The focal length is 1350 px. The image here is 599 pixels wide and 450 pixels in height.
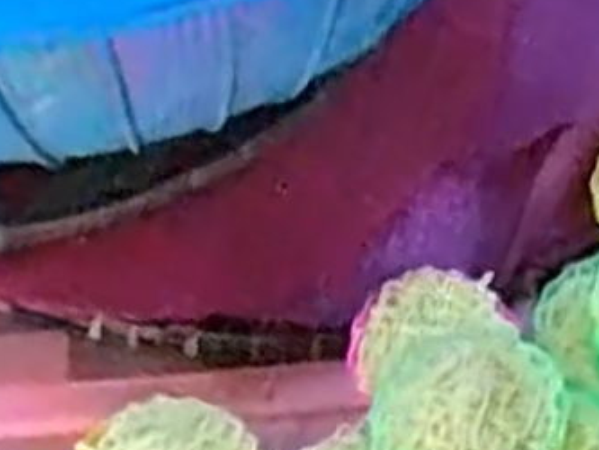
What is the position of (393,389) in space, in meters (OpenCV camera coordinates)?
(0.029, 0.051, 0.416)

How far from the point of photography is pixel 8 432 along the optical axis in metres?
0.486

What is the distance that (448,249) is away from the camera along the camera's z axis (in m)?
0.493

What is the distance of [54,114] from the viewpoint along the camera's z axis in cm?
41.1

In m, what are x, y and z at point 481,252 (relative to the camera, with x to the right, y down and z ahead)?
(0.066, 0.010, 0.489)

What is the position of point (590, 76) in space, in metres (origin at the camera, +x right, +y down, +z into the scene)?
(0.111, -0.057, 0.514)

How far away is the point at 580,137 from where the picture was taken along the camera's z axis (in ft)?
1.639

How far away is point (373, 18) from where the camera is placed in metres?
0.436

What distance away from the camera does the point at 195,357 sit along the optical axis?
0.484 metres

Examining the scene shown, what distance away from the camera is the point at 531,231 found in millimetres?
489

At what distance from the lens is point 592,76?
1.689 feet

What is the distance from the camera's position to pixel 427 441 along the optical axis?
402mm

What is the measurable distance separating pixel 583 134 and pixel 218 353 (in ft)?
0.515

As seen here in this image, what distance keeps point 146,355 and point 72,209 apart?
60 mm

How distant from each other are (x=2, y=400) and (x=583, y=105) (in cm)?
23.8
